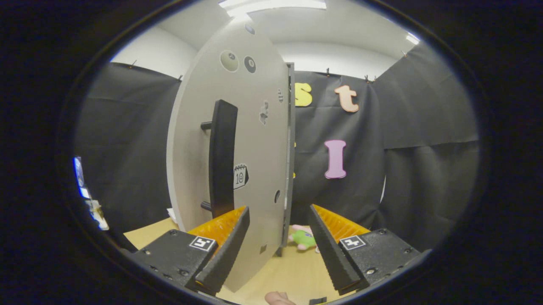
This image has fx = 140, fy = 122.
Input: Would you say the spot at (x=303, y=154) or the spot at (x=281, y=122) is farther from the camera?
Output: The spot at (x=303, y=154).
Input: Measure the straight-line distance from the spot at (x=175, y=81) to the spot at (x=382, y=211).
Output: Approx. 235.4 cm.
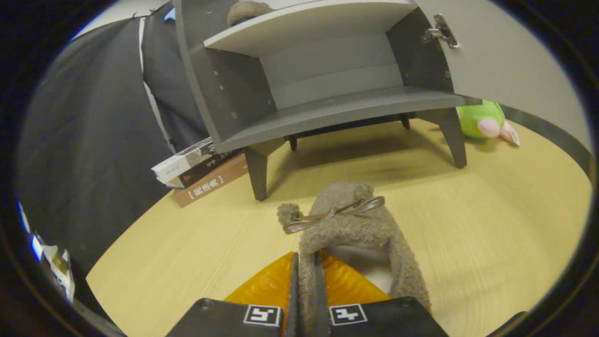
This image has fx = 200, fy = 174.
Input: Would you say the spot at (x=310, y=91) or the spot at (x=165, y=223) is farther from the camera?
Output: The spot at (x=310, y=91).
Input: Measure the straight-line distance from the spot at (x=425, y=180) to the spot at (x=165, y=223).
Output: Approx. 53.6 cm.
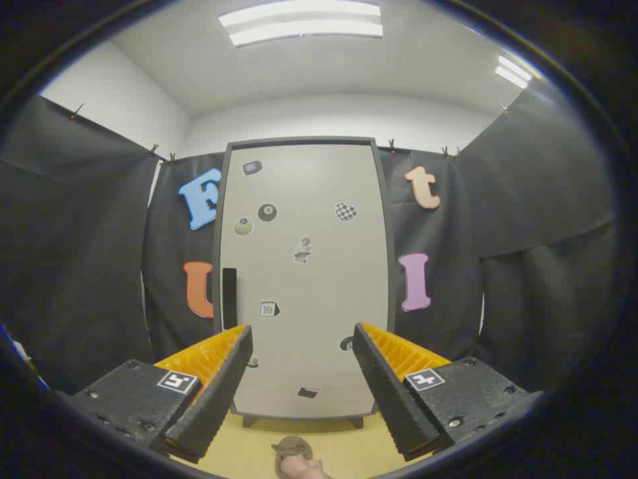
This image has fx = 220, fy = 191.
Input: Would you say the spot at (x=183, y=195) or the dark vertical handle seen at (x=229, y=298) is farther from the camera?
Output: The spot at (x=183, y=195).
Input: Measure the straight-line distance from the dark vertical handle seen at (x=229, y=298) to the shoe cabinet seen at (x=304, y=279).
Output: Approx. 16.6 cm.
